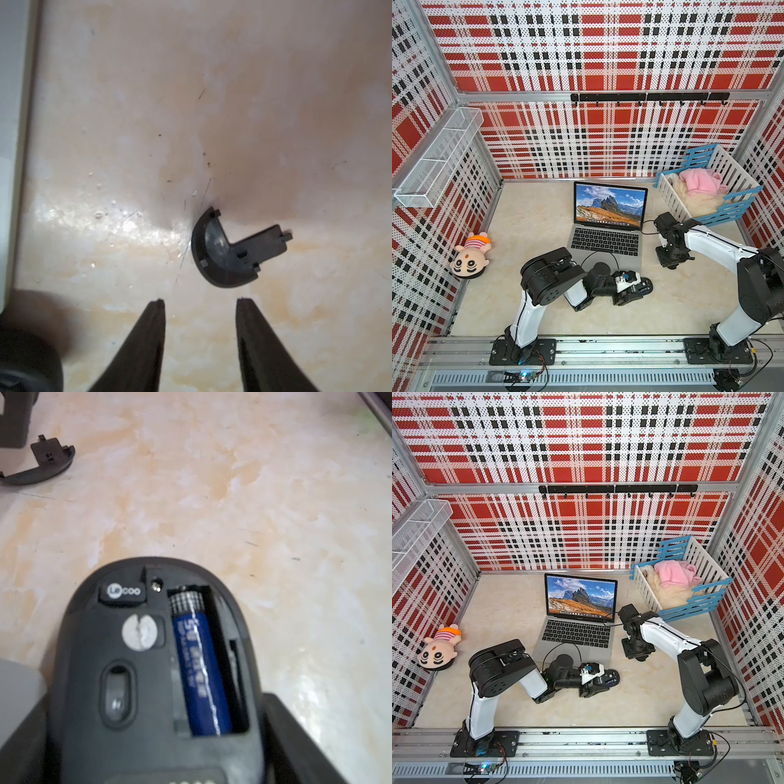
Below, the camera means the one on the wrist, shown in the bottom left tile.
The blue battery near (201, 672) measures 1.0 centimeters across.
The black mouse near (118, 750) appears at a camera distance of 6.9 centimeters.
